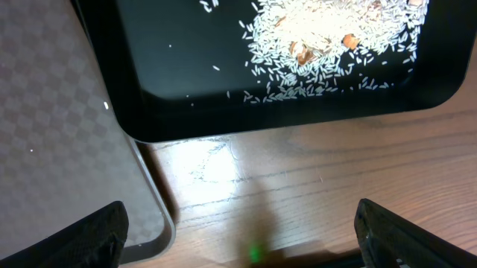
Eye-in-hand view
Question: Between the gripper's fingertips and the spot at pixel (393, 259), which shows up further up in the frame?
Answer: The gripper's fingertips are further up in the frame.

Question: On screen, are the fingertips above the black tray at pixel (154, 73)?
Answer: No.

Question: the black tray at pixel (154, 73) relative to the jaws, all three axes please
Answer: 7.2 cm left, 3.1 cm up and 14.2 cm forward in the gripper frame.

